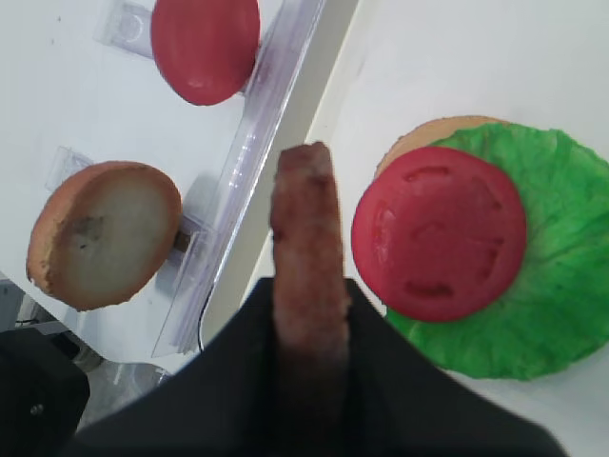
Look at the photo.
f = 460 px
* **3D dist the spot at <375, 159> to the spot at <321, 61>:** 6.7 centimetres
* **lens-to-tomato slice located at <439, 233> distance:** 22.0 centimetres
